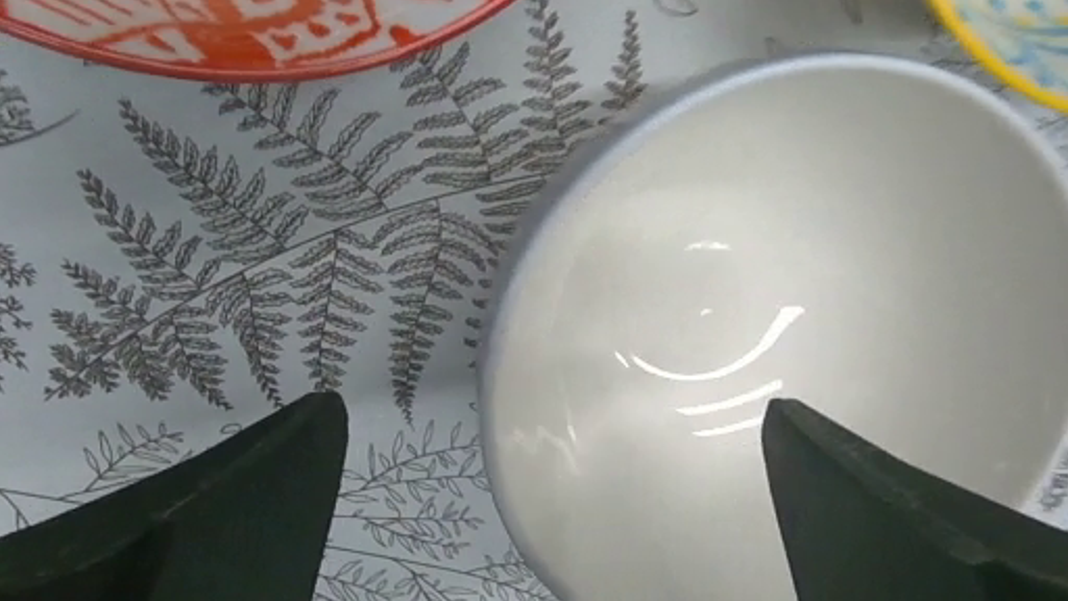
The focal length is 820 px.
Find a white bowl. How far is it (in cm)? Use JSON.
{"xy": [912, 268], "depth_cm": 17.4}
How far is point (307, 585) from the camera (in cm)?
13.1
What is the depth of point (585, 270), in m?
0.199
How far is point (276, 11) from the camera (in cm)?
10.5
